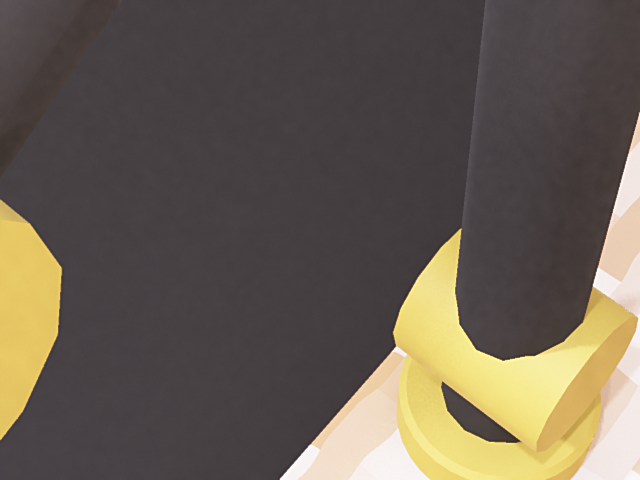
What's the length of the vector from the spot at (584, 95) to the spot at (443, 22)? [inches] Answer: roughly 62.5 in
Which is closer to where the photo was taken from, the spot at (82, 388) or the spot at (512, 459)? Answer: the spot at (512, 459)
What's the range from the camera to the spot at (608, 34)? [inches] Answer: roughly 20.1 in
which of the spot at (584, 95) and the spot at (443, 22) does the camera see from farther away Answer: the spot at (443, 22)
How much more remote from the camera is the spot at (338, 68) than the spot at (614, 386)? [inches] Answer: roughly 46.5 in
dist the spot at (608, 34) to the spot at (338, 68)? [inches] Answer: roughly 61.1 in
